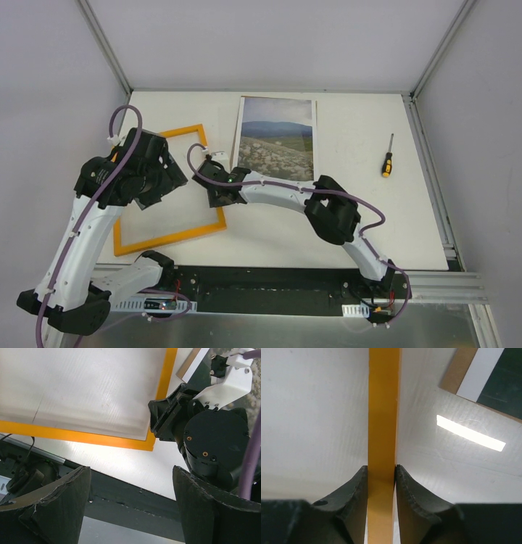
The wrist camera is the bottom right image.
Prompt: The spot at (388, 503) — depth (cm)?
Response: 13.2

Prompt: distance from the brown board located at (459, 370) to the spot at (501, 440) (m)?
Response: 0.069

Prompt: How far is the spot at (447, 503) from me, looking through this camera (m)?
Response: 0.072

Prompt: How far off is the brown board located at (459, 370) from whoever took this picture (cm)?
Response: 14.2

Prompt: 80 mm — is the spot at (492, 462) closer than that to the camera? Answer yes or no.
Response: no

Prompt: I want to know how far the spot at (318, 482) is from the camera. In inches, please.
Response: 7.8

